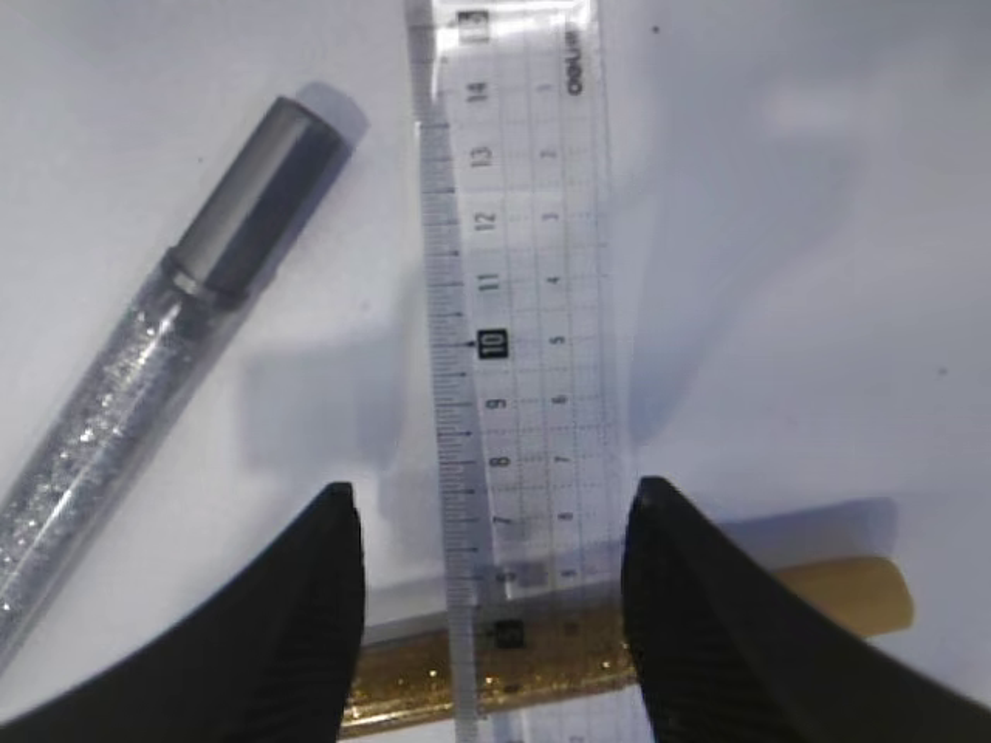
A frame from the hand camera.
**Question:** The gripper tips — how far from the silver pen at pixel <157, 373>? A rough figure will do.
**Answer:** Something like 2 inches.

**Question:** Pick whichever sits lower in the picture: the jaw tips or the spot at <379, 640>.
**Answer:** The spot at <379, 640> is lower in the picture.

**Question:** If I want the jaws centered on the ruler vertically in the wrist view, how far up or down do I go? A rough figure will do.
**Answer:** The ruler is 1 inch up.

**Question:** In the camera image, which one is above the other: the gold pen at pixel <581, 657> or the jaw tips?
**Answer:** In the camera image, the jaw tips are above the gold pen at pixel <581, 657>.

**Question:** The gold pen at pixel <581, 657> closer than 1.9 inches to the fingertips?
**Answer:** Yes

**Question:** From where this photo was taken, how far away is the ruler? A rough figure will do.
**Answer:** I'd estimate 5 inches.

